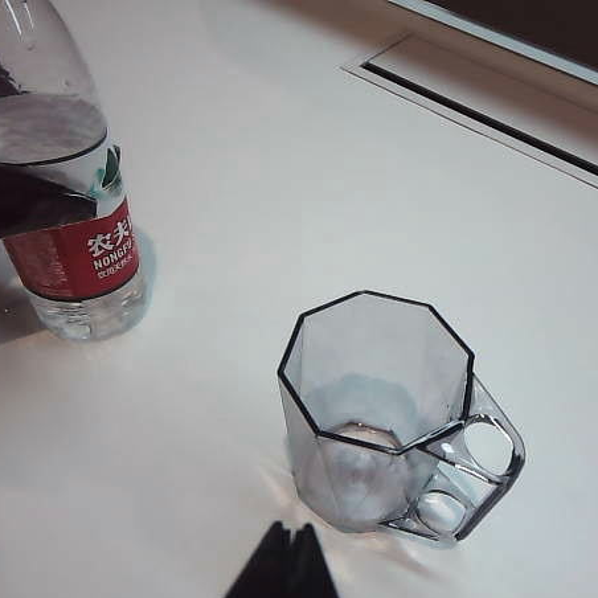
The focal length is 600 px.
<question>As viewed from the wrist camera, by how much is the bottle above or below the gripper's line? Use cm. Return JSON. Use signs: + is up.</question>
<answer>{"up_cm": 3.5}</answer>
<question>Side offset from my fingertips to the smoky faceted mug? Use cm. Return JSON. Use signs: + is right.</question>
<answer>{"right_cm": 2.2}</answer>
<question>Tell me which way, left or right, the TCP should go for the bottle. Return JSON.</question>
<answer>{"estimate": "left"}</answer>
<question>How deep is the smoky faceted mug relative to the fingertips, in the gripper's pointing direction? Use cm. Return JSON.</question>
<answer>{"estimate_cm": 18.6}</answer>
<question>How far ahead of the fingertips is the bottle, measured along the gripper's pointing direction? Use cm. Return JSON.</question>
<answer>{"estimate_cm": 19.4}</answer>
